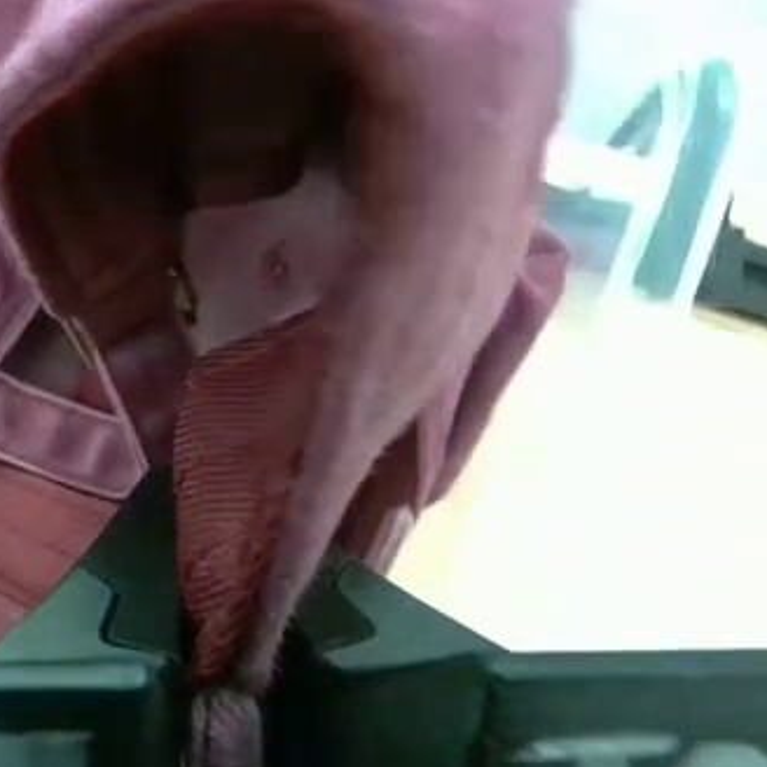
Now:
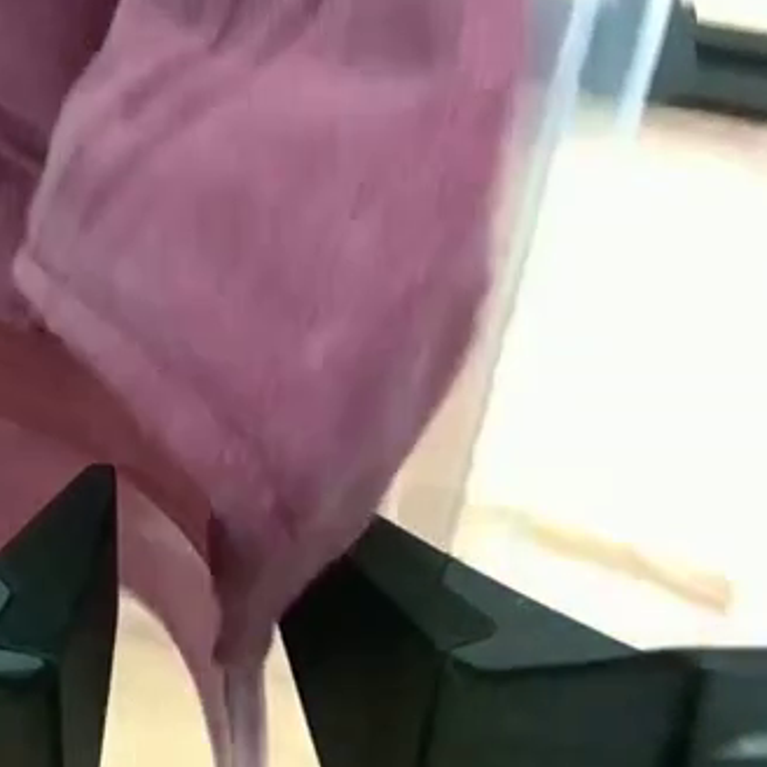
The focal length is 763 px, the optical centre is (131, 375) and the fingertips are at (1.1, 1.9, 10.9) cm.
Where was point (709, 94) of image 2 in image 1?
[753, 309]
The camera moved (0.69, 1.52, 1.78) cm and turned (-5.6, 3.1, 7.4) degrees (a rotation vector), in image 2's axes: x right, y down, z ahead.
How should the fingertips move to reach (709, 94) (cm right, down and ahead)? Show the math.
In image 1: (753, 309)
Lens distortion: small
Corrected for the turn = (753, 309) rotated by (5.6, -3.1, -7.4) degrees = (680, 162)
Parallax in y = 162 - 94 = 68 px
Pixels from centre = 162 - 375 = -213 px
Depth = (focal length · move down - pixels from centre · move ahead) / parallax = (763 · 1.52 - (-213) · 1.78) / 68 = (1159.76 - (-379.14)) / 68 = 1538.9 / 68 = 22.6 cm
Right of the camera ≈ 17.4 cm
Down from the camera ≈ -8.4 cm
Offset = (right, down, depth) - fingertips = (17.4, -8.4, 22.6) - (1.1, 1.9, 10.9) = (16.3, -10.3, 11.7) cm
Between the fingers? no
